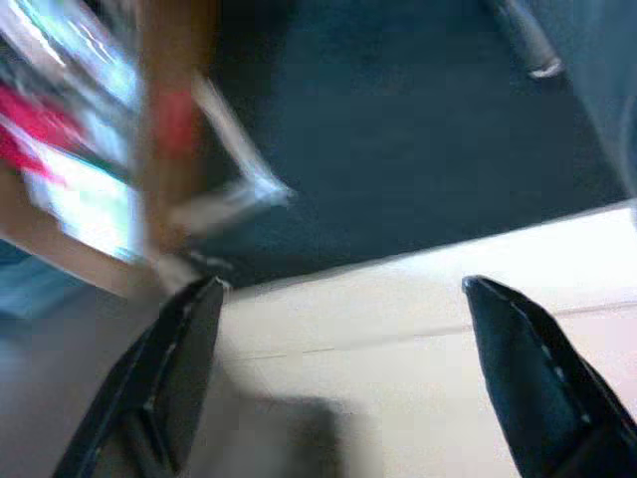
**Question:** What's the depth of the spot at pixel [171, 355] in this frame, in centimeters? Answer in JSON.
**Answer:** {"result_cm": 7.4}

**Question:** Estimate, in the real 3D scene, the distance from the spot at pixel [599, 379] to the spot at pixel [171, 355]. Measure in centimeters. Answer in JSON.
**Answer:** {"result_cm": 7.8}

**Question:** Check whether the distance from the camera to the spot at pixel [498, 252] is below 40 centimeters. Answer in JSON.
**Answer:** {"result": false}

